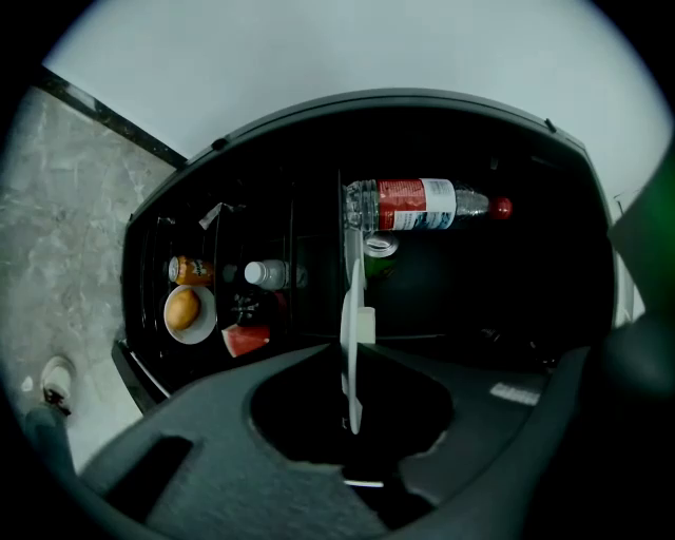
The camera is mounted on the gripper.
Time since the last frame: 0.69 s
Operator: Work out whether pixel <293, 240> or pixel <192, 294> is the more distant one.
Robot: pixel <192, 294>
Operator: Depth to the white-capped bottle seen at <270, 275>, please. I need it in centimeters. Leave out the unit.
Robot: 29.4
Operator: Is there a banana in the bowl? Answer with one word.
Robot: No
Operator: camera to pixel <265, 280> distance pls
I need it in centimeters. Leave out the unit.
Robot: 28.2
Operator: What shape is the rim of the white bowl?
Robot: The rim of the white bowl is round.
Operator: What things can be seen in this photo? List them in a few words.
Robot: Bottles, cans, a bowl, a red wedge, a shoe
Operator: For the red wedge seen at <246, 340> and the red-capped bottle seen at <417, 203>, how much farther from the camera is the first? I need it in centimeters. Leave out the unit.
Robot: 6.9
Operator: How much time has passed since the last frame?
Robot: It has been 0.69 s since the last frame.
